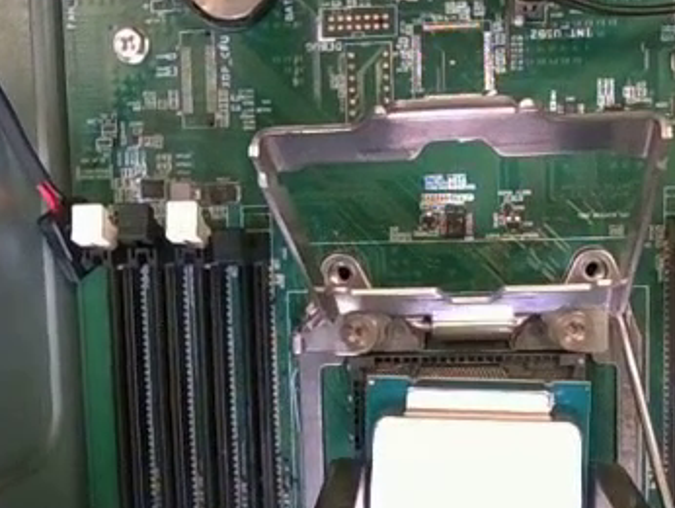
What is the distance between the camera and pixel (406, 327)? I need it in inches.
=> Somewhere near 6.7 inches.
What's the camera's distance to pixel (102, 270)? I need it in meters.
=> I'd estimate 0.182 meters.
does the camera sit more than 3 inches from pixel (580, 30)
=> Yes
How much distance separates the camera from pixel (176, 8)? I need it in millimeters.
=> It's 181 millimeters away.
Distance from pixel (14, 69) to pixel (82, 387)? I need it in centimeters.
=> I'd say 7.3 centimeters.
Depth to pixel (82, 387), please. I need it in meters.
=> Estimated at 0.187 meters.
